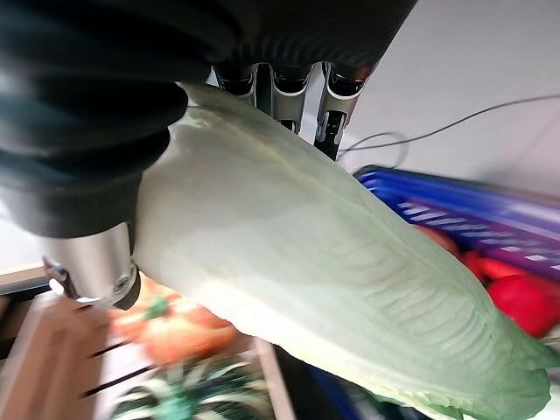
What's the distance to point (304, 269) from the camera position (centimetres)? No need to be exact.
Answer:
10 centimetres
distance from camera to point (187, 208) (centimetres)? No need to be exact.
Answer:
9 centimetres
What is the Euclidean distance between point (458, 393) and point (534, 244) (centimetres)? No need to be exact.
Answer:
31 centimetres
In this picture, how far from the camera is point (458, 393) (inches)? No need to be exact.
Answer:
5 inches
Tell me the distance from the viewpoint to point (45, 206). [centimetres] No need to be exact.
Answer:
6 centimetres
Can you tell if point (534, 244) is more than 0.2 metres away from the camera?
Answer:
yes
